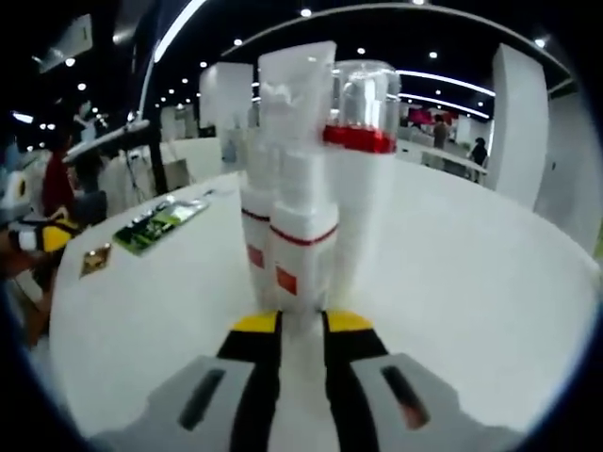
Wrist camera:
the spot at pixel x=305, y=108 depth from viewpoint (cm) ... 9.5
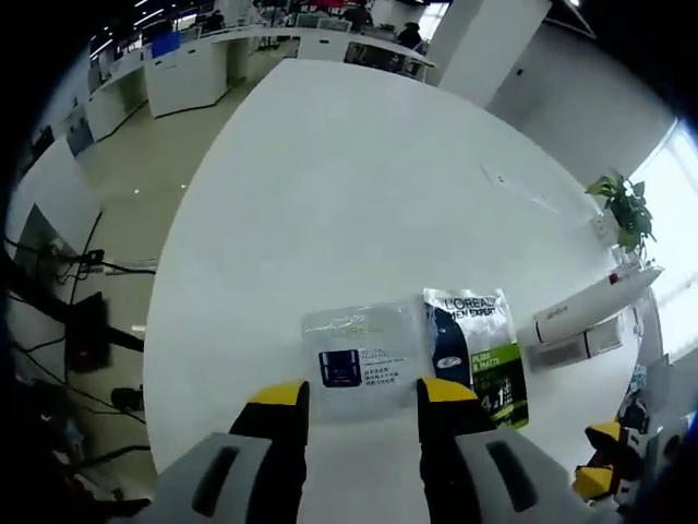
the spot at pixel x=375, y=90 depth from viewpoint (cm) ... 41.3
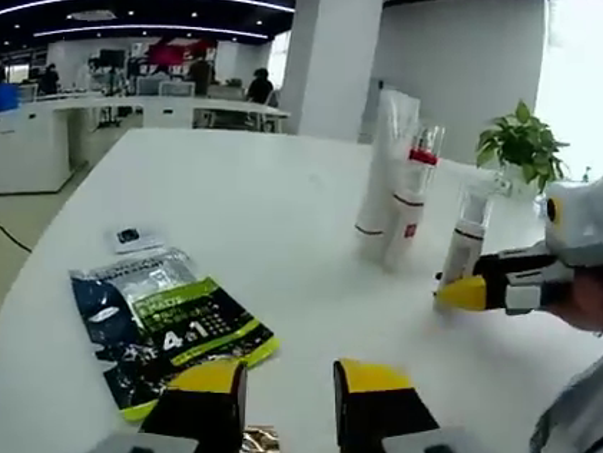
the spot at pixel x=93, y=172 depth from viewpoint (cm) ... 43.6
